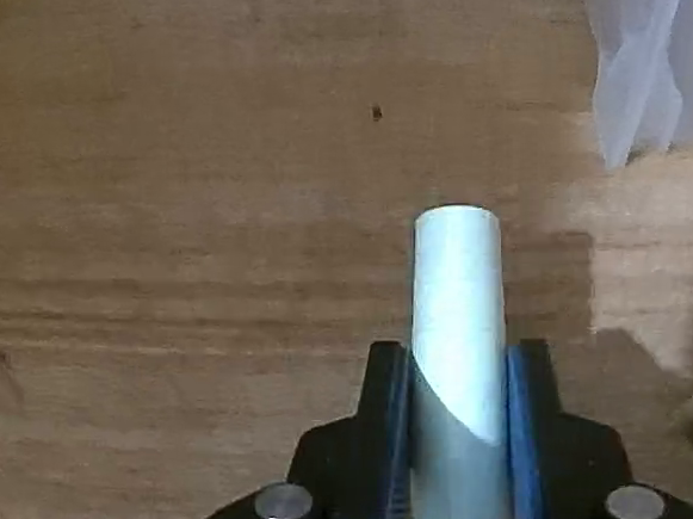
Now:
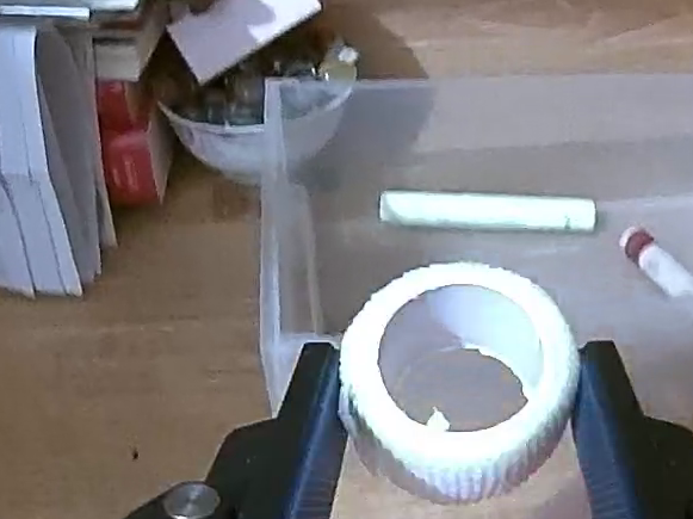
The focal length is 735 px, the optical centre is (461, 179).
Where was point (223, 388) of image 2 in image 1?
[494, 39]
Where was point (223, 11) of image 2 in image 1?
out of view
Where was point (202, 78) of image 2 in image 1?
out of view
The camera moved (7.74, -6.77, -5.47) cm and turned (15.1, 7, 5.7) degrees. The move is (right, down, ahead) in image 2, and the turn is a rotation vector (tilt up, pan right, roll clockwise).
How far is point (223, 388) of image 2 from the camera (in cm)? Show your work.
Match in image 1: (494, 39)
Lens distortion: too large to triangulate
Depth ≈ 27.7 cm
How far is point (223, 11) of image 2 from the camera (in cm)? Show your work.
Match in image 1: out of view, so can't triangulate
Depth ≈ 33.8 cm
